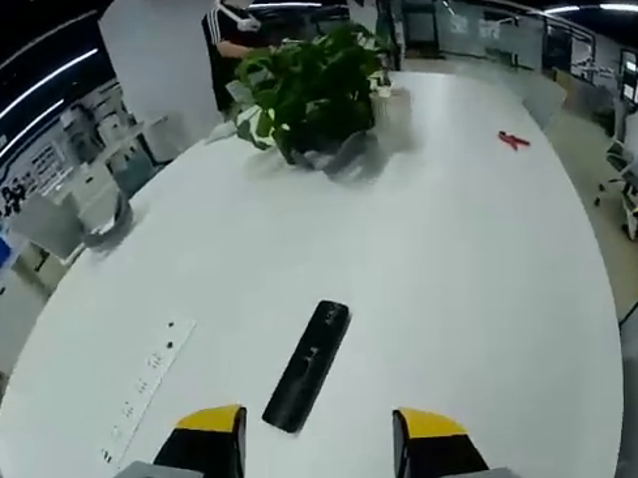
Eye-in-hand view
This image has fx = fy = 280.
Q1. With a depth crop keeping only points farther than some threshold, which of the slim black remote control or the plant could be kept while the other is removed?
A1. The plant

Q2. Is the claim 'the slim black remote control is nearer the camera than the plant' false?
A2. No

